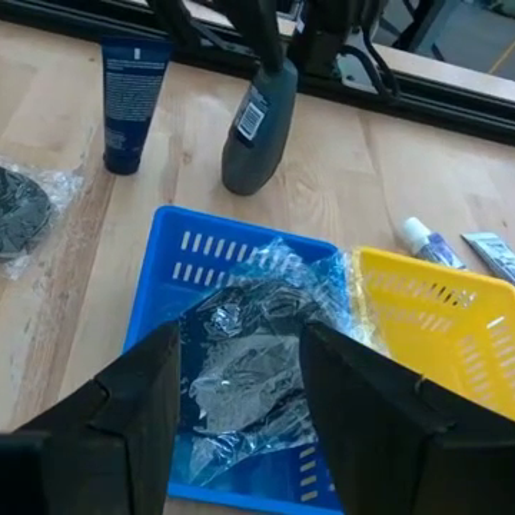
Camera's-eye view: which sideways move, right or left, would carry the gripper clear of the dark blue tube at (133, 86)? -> right
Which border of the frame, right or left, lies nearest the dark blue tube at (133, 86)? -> left
